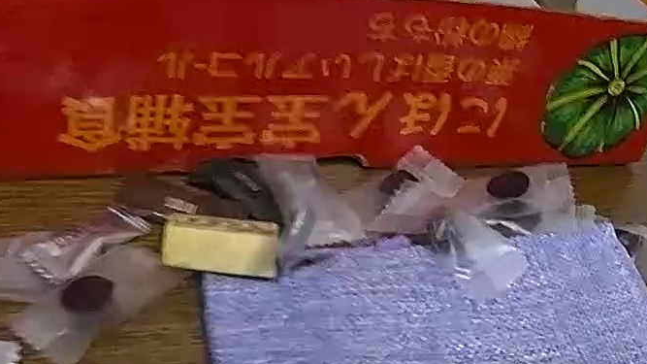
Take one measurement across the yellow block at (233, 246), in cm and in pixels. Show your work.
Physical size ≈ 3.3 cm
Opposite edges: (160, 240), (279, 251)
Apparent size = √((279 - 160)² + (251 - 240)²) = 120 px
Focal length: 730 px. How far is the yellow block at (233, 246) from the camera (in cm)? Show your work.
Depth = focal length × physical size / apparent size = 730 × 3.3 / 120 = 20.1 cm
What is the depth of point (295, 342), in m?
0.183
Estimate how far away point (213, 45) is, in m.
0.206
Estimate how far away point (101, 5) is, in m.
0.185
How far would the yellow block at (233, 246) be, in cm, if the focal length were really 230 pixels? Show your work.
Depth = focal length × physical size / apparent size = 230 × 3.3 / 120 = 6.3 cm
